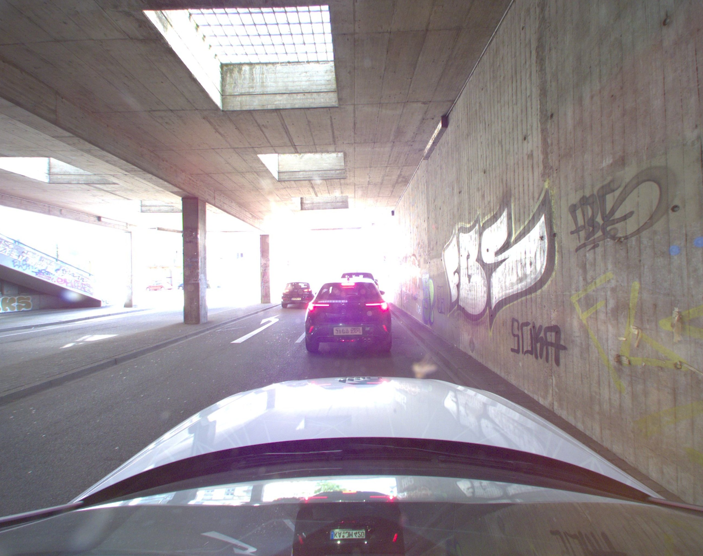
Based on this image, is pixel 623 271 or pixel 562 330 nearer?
pixel 623 271

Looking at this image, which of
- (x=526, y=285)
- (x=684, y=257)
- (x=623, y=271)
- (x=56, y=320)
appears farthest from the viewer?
(x=56, y=320)

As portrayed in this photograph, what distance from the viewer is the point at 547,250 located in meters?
2.71

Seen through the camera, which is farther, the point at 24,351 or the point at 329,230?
the point at 329,230

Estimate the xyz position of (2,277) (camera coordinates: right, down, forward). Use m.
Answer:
(-16.27, -0.04, 12.71)

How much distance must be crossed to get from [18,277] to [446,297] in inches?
743

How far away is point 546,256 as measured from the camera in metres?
2.76

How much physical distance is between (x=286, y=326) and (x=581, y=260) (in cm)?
762

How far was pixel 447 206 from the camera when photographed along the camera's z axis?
227 inches

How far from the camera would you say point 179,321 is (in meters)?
9.80

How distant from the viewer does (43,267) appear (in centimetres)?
1305

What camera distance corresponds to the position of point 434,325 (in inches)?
270

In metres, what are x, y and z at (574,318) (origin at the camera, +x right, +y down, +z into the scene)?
(2.10, 0.38, 2.44)

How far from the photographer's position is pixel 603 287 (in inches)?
84.7

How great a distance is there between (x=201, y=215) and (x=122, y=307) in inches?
455

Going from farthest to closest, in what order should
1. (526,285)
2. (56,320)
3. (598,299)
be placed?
(56,320) → (526,285) → (598,299)

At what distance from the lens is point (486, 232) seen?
4049 millimetres

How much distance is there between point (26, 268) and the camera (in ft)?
40.6

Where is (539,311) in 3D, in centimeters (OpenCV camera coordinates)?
(211, 37, 291)

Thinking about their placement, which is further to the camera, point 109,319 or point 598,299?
point 109,319

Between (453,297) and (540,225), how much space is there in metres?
2.80

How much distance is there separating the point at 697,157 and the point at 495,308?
2.56 meters

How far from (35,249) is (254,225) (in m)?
10.1
